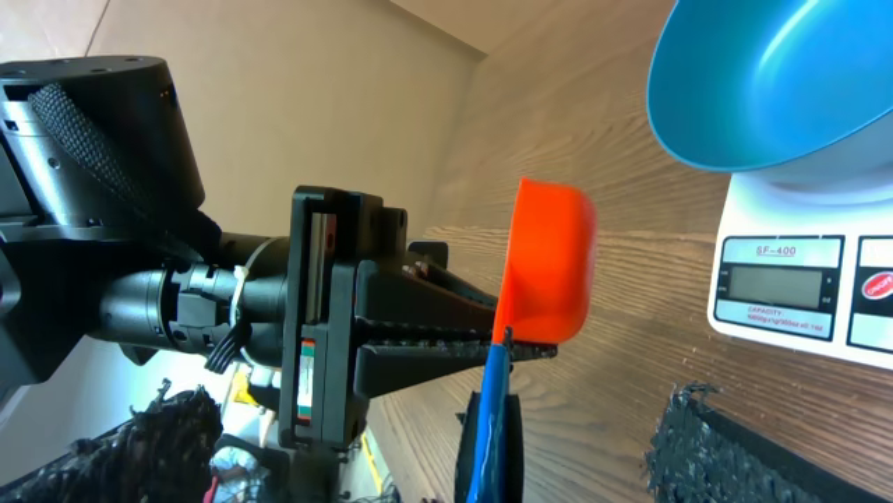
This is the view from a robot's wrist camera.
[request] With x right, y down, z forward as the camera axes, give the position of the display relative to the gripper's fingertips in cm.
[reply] (19.3, -1.3, 16.9)
